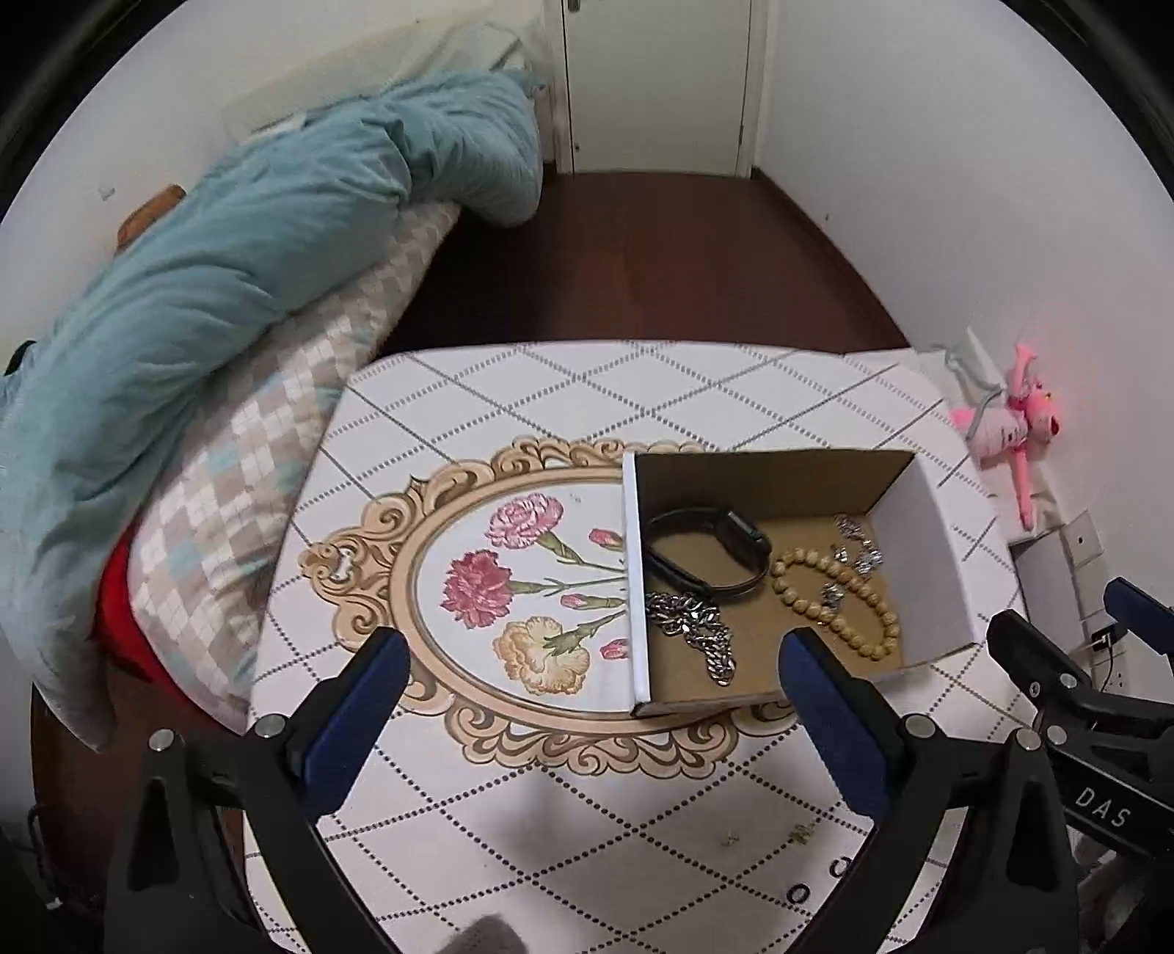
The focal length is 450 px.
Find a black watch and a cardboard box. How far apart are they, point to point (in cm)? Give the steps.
Black watch: pixel (743, 541), depth ≈ 24.1 cm
Cardboard box: pixel (792, 492), depth ≈ 24.8 cm
Offset in the image plane ≈ 4.4 cm
Depth offset = 24.8 - 24.1 = 0.7 cm
Straight-line distance = sqrt(offset in the image plane^2 + depth offset^2) = sqrt(4.4^2 + 0.7^2) = 4.5 cm
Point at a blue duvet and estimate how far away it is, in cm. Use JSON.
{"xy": [299, 210], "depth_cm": 30.2}
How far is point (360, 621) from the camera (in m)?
0.249
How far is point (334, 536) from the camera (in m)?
0.280
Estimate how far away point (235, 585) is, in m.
0.261
